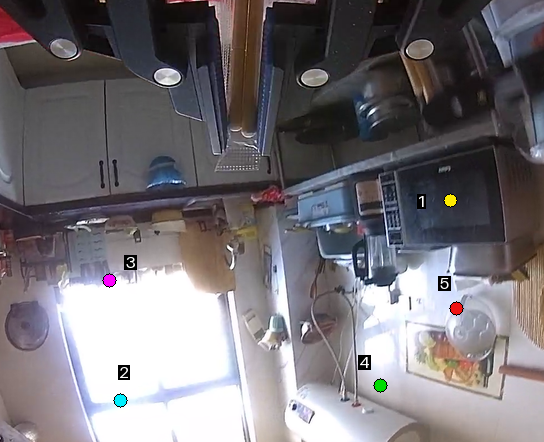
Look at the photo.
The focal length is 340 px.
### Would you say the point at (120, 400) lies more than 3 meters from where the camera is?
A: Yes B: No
B

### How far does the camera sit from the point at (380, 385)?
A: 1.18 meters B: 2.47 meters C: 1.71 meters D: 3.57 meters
C

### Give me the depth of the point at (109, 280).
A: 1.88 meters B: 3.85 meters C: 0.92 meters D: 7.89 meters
A

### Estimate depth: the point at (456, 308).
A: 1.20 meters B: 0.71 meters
A

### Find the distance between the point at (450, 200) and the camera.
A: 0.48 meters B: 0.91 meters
B

